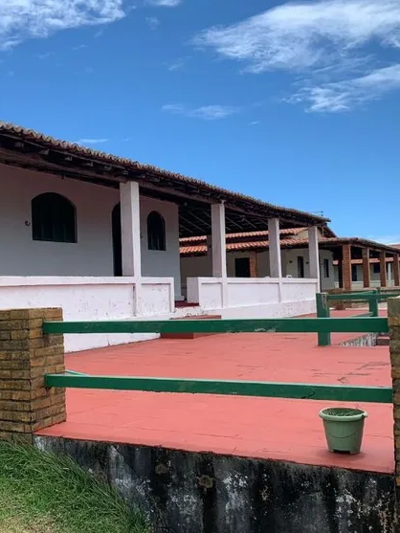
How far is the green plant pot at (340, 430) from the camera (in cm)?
327.7
